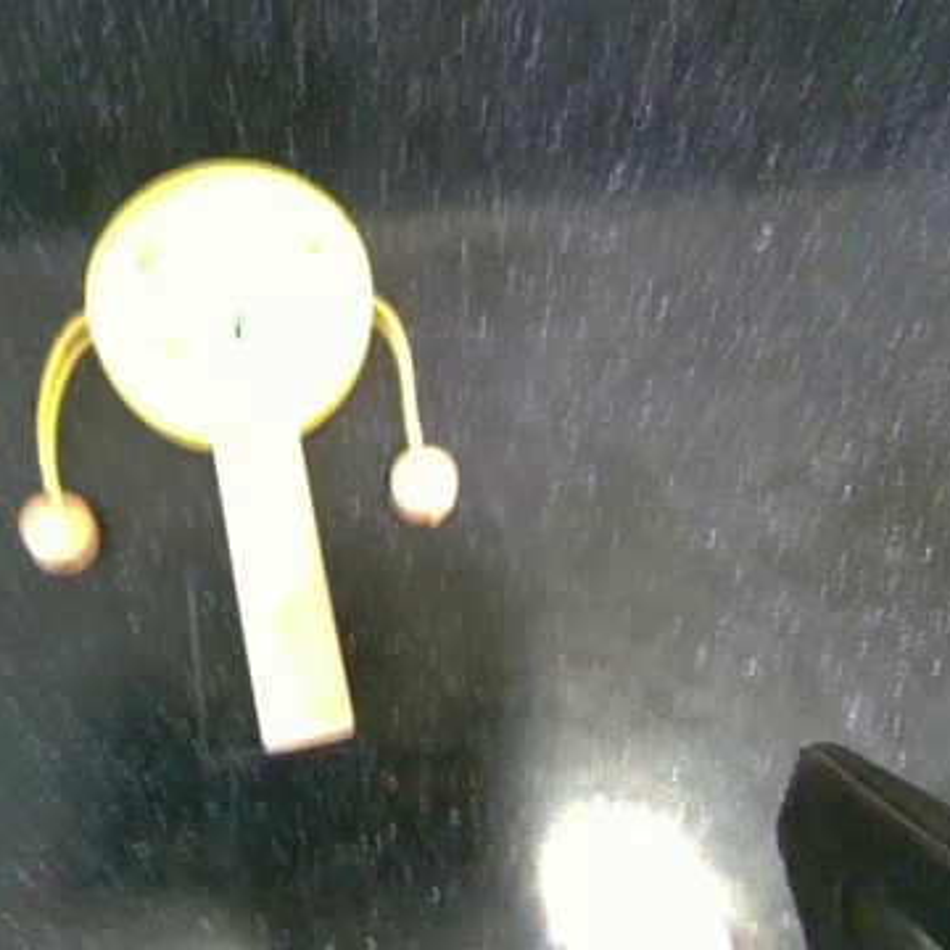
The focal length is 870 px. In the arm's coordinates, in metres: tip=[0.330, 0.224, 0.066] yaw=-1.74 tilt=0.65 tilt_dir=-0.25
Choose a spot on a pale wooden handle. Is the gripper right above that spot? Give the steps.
Pale wooden handle: pixel (246, 434)
Going straight down, the gripper lands at: (358, 705)
Offset right in the picture ≈ -0.021 m
Offset up in the picture ≈ 0.046 m
Picture right, in the arm's axes = (cos(yaw), sin(yaw)) = (cos(-1.74), sin(-1.74)) = (-0.168, -0.986)
Picture up, in the arm's axes = (-sin(yaw), cos(yaw)) = (0.986, -0.168)
Move = offset right × picture right + offset up × picture up = -0.021 × (-0.168, -0.986) + 0.046 × (0.986, -0.168) = (0.049, 0.013) m
Goal = tip + move = (0.330, 0.224) + (0.049, 0.013) = (0.379, 0.237) m
Distance to move = √(0.049² + 0.013²) = 0.051 m
Lined up (within 0.02 m)? 0.051 ≥ 0.02, so no
